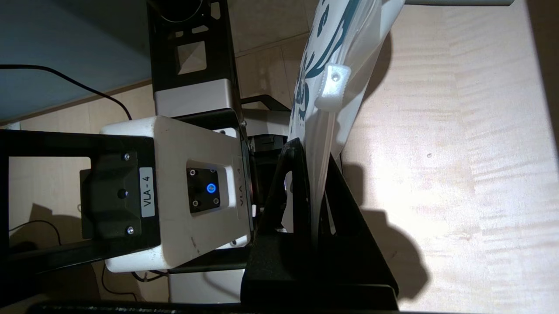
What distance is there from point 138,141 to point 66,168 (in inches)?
64.03

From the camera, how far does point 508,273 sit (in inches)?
11.13

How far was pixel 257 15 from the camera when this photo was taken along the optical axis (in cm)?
126.8

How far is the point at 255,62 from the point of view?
124.7cm

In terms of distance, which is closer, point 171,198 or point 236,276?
point 171,198

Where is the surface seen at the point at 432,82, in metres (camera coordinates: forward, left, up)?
(0.316, -0.172, 0.082)

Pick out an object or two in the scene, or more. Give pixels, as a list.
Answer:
- white zip slider (333,85)

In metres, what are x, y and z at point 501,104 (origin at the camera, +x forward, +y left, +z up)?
(0.297, -0.237, 0.054)

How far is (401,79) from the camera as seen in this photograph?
325 millimetres

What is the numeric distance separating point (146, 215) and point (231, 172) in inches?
8.32

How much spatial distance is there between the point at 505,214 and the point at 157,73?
551 mm

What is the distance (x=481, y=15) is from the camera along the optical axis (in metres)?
0.309

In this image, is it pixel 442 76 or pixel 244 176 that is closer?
pixel 442 76

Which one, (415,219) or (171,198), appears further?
(415,219)

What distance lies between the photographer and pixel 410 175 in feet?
1.031

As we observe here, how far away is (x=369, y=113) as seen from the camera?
13.06 inches

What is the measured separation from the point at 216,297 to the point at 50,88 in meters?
1.422

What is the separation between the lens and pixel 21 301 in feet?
4.347
